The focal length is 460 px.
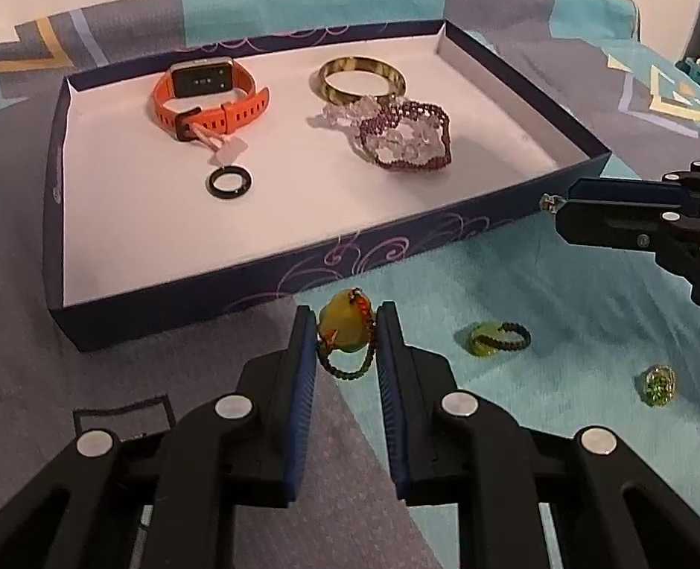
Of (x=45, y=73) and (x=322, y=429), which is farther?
(x=45, y=73)

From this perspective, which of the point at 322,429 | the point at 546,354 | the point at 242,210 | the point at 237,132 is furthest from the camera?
the point at 237,132

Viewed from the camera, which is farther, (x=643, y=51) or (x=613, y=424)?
(x=643, y=51)

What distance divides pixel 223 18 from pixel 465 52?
199 millimetres

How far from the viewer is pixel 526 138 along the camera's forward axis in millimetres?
284

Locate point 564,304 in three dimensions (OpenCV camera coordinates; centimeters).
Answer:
(10.4, 1.3, 20.7)

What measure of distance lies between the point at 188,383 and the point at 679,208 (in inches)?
7.78

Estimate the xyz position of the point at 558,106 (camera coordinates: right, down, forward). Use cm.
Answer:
(13.8, -11.0, 25.9)

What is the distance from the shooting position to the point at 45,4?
25.3cm

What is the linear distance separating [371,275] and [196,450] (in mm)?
143

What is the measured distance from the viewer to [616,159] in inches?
11.16

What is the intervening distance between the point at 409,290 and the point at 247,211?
0.285 ft

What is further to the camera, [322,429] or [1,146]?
[1,146]

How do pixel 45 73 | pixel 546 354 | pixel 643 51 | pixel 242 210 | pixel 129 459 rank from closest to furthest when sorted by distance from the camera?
1. pixel 129 459
2. pixel 546 354
3. pixel 242 210
4. pixel 45 73
5. pixel 643 51

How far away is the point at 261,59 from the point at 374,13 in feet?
0.491

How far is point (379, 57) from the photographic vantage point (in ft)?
1.048

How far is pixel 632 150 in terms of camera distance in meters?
0.294

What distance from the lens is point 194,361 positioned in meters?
0.173

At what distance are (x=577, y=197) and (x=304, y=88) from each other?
197mm

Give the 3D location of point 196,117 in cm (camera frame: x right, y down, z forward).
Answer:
(-8.7, -9.1, 23.4)

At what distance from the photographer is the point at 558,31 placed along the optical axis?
466 millimetres

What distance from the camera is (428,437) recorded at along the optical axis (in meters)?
0.079

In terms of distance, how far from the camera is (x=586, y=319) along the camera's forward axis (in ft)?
0.662
